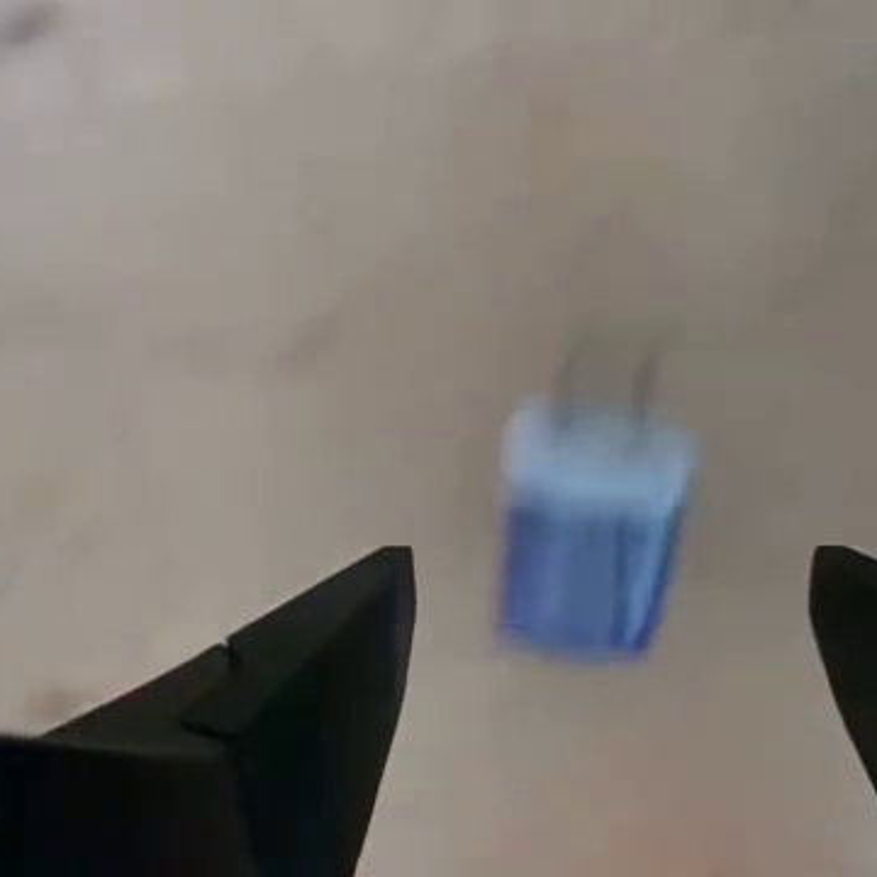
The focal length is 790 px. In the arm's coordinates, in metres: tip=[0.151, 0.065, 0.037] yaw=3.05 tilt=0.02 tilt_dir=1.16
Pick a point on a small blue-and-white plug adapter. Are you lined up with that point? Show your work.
Small blue-and-white plug adapter: pixel (595, 529)
Going straight down, the gripper lands at: (603, 524)
Error right in the image ~ -0.002 m
Error up in the image ~ -0.001 m
Image right, in the arm's axes = (cos(yaw), sin(yaw)) = (cos(3.05), sin(3.05)) = (-0.996, 0.091)
Image up, in the arm's axes = (-sin(yaw), cos(yaw)) = (-0.091, -0.996)
Move = error right * image right + error up * image up = -0.002 * (-0.996, 0.091) + (-0.001) * (-0.091, -0.996) = (0.002, 0.001) m
Target = tip + move = (0.151, 0.065) + (0.002, 0.001) = (0.153, 0.066) m
Length of the move = sqrt(0.002**2 + 0.001**2) = 0.002 m
Lined up (within 0.02 m)? 0.002 < 0.02, so yes
